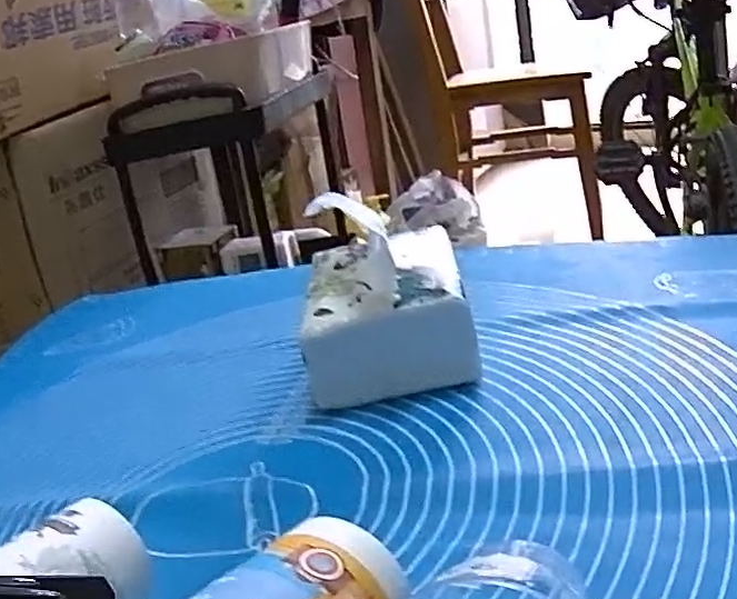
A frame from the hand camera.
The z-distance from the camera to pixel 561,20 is 2932 millimetres.
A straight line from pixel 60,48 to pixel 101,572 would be 840 millimetres long.
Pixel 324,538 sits 250 millimetres from the camera.
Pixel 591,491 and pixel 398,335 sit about 139 millimetres from each other.
